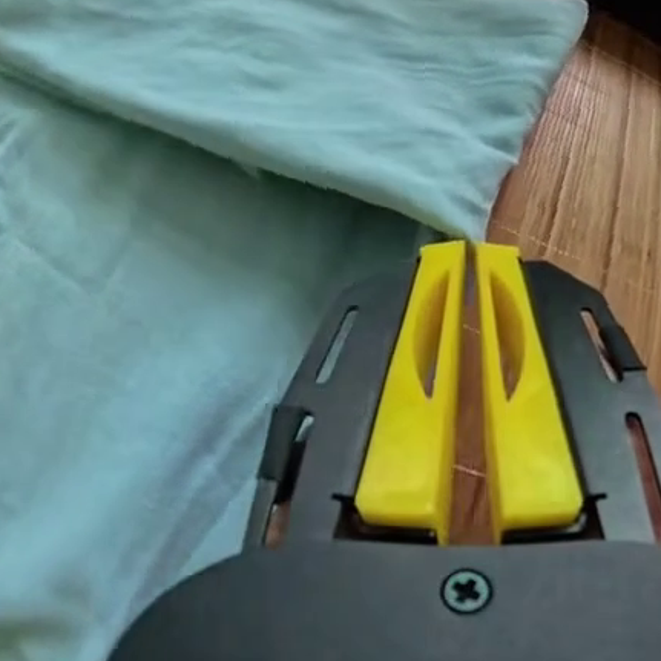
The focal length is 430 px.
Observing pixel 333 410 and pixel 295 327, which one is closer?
pixel 333 410

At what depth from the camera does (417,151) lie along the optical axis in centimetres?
21.9

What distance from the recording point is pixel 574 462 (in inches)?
2.40

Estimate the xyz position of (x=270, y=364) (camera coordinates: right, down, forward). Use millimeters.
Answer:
(-29, 16, 210)

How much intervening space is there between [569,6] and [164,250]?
33.5cm

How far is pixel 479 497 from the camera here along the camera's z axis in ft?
0.647

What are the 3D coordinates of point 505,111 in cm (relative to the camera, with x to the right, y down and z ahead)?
(10.6, -14.0, 23.1)

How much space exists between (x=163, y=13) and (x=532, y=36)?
27.3 centimetres

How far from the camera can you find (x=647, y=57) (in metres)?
0.287

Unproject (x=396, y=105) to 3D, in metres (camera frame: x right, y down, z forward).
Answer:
(0.034, -0.137, 0.237)

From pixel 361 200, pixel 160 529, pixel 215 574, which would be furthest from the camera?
pixel 361 200

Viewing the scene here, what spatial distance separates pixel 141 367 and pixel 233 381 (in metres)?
0.049

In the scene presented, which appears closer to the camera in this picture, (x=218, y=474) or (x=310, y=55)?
(x=218, y=474)

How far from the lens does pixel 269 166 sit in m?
0.214

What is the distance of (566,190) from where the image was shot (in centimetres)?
24.5

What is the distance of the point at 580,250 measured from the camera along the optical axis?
0.233 metres

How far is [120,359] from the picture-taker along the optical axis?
0.214 metres

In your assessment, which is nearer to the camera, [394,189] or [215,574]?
[215,574]

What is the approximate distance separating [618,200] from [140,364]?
317 millimetres

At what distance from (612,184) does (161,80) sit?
315 millimetres

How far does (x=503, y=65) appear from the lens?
0.239 m

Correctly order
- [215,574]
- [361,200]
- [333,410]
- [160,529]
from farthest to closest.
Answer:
[361,200], [160,529], [333,410], [215,574]

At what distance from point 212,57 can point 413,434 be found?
268 mm
